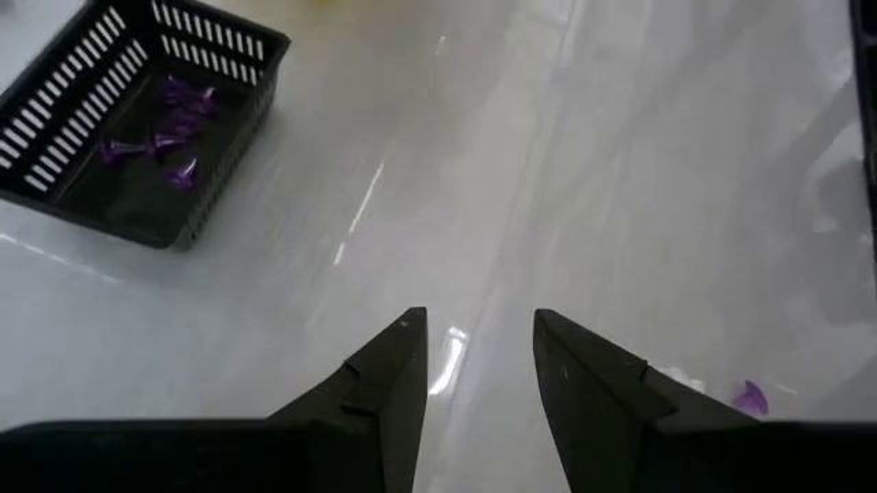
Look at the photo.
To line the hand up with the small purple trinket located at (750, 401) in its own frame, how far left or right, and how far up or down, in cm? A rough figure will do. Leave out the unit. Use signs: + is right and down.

(21, 15)

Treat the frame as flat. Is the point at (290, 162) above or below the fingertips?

above

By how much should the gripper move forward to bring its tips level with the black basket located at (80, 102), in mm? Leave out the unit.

182

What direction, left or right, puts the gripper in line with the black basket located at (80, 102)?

left

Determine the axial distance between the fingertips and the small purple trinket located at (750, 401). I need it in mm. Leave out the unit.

163

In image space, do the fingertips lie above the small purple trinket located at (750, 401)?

yes

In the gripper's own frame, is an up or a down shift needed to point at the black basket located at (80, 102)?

up

